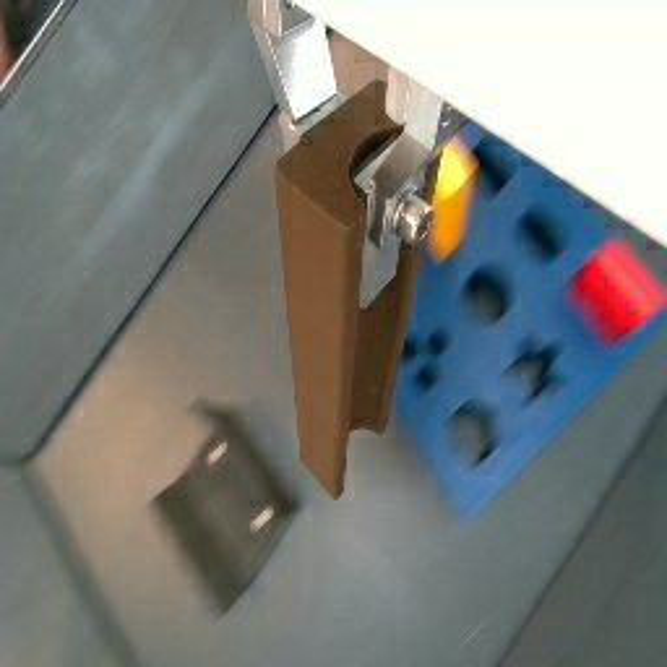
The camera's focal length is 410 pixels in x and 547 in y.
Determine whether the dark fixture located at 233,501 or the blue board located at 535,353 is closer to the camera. the blue board
